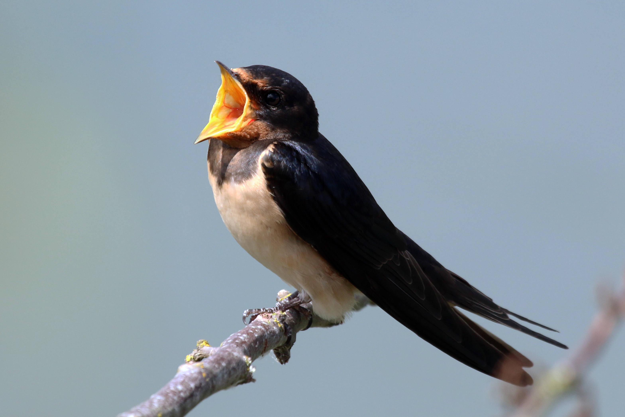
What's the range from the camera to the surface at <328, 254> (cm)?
Depth: 29.9 cm.
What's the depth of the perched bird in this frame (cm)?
Close to 30.0 cm.
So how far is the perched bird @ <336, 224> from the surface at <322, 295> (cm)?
roughly 2.5 cm
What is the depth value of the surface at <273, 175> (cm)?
29.0 cm from the camera.
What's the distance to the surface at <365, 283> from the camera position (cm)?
The surface at <365, 283> sits about 30.3 cm away.
